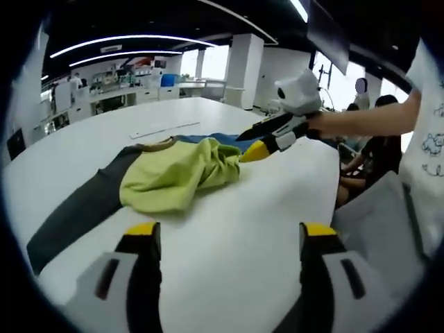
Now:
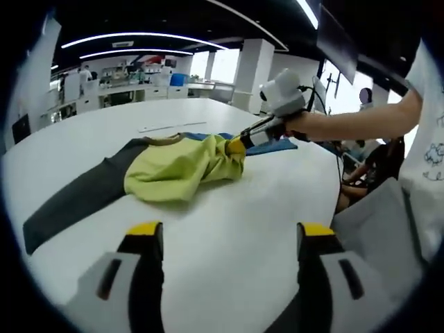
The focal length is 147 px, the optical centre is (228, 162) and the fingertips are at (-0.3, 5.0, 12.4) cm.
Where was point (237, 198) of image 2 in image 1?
[235, 202]
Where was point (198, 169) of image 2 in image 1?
[194, 175]
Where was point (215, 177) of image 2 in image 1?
[212, 184]
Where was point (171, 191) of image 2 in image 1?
[168, 200]
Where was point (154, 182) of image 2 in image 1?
[149, 192]
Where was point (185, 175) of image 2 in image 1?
[181, 182]
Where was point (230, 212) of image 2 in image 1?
[229, 217]
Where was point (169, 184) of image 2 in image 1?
[165, 192]
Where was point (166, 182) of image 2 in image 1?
[161, 191]
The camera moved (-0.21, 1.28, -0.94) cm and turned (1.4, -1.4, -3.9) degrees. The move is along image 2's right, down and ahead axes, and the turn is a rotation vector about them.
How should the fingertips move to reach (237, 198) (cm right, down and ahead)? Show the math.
Match in image 1: (235, 202)
Lens distortion: small
With the camera's turn undone = (235, 202) rotated by (-1.4, 1.4, 3.9) degrees = (236, 206)
Disparity in y = 206 − 198 = 8 px, too small to triangulate
Depth by eye ≈ 27.0 cm
Right of the camera ≈ 1.8 cm
Down from the camera ≈ 6.9 cm
Offset = (right, down, depth) − fingertips = (1.8, 6.9, 27.0) − (-0.3, 5.0, 12.4) = (2.1, 1.9, 14.6) cm
Would the fingertips close on that exact spot? no
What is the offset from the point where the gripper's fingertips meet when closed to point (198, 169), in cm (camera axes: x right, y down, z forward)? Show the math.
Match in image 1: (194, 175)
Lens distortion: small
With the camera's turn undone = (194, 175) rotated by (-1.4, 1.4, 3.9) degrees = (197, 176)
Disparity in y = 176 − 169 = 7 px, too small to triangulate
Depth by eye ≈ 26.4 cm
Right of the camera = (x − centre x) × depth ÷ focal length = (198 − 228) × 26.4 ÷ 147 = -5.4 cm
Down from the camera = (y − centre y) × depth ÷ focal length = (169 − 162) × 26.4 ÷ 147 = 1.3 cm
Offset = (right, down, depth) − fingertips = (-5.4, 1.3, 26.4) − (-0.3, 5.0, 12.4) = (-5.1, -3.7, 14.0) cm
Would the fingertips close on that exact spot? no
